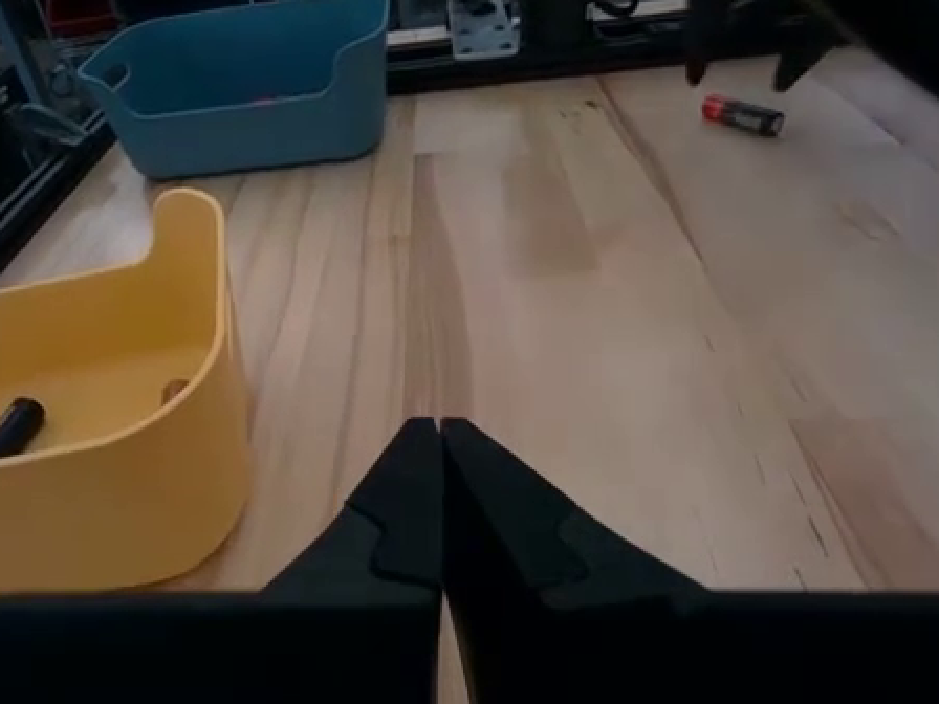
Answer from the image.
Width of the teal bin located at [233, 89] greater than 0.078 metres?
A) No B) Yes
B) Yes
